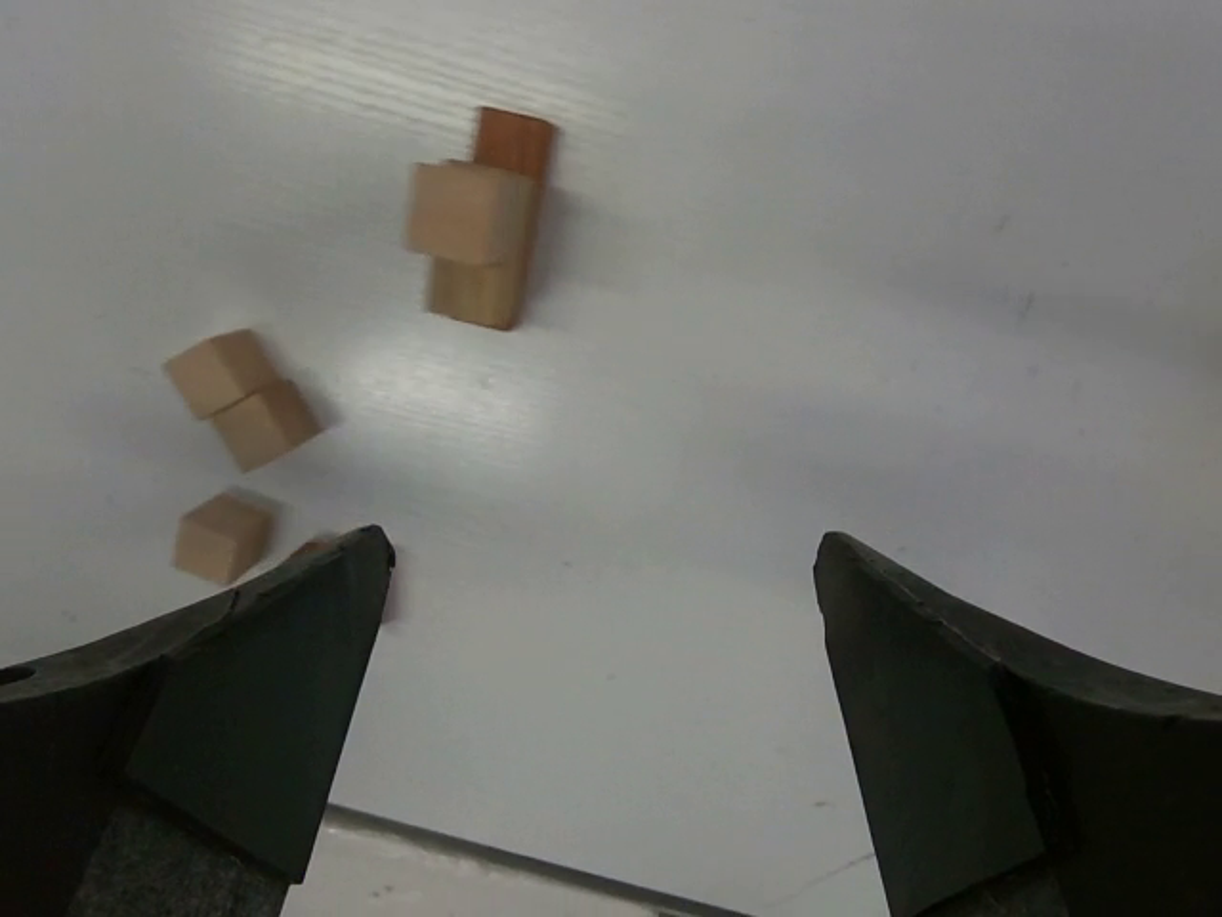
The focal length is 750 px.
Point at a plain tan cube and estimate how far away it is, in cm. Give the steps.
Location: (226, 367)
Edge pixels: (182, 392), (262, 347)
Span in pixels = √((262 − 182)² + (392 − 347)²) = 92 px
Actual span ≈ 4.0 cm
Depth = focal length × actual span ÷ span in pixels = 750 × 4.0 ÷ 92 = 32.6 cm
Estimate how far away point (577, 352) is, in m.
0.347
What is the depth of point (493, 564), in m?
0.385
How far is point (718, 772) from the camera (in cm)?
41.1
